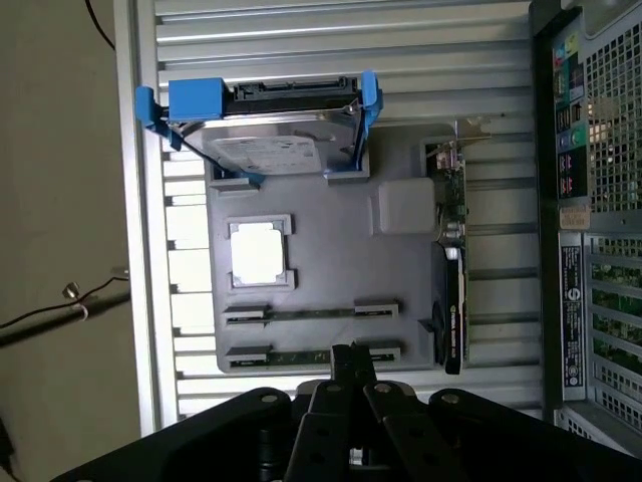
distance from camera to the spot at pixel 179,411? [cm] approximately 35.9 centimetres
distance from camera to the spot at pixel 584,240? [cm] approximately 32.0 centimetres
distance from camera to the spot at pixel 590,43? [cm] approximately 27.2 centimetres
